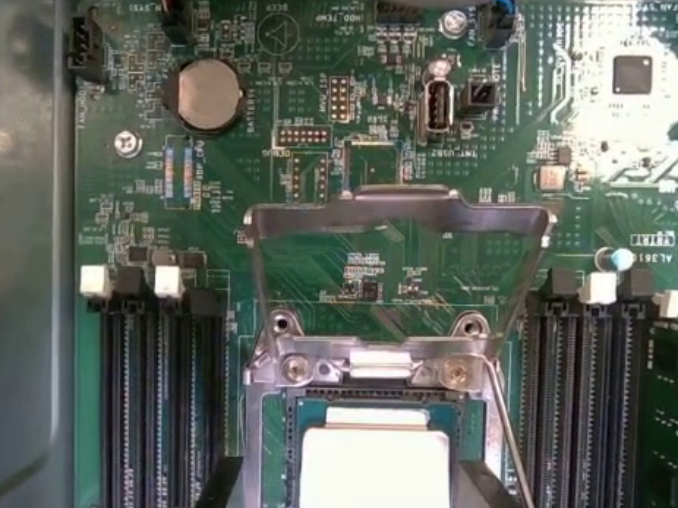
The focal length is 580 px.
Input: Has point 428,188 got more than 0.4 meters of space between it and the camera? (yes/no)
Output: no
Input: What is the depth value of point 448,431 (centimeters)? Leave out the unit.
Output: 16.5
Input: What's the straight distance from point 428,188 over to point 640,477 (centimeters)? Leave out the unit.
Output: 10.4
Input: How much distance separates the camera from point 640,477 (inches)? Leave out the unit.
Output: 6.5
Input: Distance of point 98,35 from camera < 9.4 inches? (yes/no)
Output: yes
